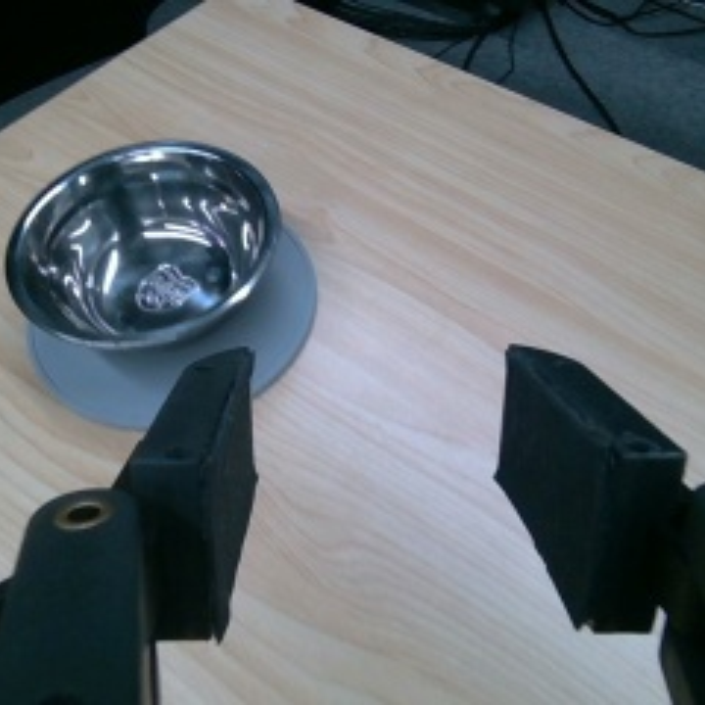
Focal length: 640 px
1. If a pan meant to centre the grey plate @ (110, 383) went the wrong way, which edge of the view would the grey plate @ (110, 383) drift toward, right or left?
a. right
b. left
b. left
2. If x were measured rightward from the left edge, which of the bowl @ (145, 236) and the image centre would have the higher x, the object or the centre?
a. the centre
b. the object
a. the centre
